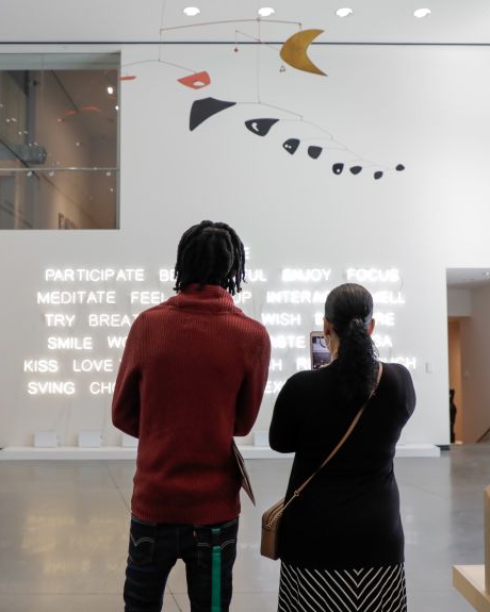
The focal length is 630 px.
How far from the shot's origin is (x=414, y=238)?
28.7 feet

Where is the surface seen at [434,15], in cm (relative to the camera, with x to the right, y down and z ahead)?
(247, -381, 820)

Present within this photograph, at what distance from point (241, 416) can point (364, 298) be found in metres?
0.46

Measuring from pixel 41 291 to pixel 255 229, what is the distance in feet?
9.95

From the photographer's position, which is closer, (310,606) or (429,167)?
(310,606)

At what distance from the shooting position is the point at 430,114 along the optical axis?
8.93 metres

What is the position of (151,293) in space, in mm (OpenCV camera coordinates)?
(-1264, -174, 8520)

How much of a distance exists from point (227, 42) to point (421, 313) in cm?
468

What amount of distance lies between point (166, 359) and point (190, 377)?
0.07 m

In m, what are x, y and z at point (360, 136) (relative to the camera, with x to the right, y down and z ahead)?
(1.63, -2.39, 8.85)

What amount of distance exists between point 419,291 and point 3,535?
20.2ft

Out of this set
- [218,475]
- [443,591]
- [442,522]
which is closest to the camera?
[218,475]

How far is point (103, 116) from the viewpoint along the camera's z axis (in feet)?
29.8

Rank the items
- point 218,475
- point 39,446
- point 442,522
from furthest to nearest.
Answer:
point 39,446
point 442,522
point 218,475

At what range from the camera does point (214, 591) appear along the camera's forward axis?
1.54 meters

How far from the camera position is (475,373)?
1145 centimetres

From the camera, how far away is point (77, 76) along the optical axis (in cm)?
924

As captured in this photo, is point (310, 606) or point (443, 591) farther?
point (443, 591)

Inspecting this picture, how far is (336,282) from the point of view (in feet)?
28.5

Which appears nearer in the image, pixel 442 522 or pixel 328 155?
pixel 442 522

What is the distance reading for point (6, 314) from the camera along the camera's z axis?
850 centimetres

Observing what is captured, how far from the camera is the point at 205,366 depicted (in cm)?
155

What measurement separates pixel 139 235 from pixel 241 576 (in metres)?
5.69
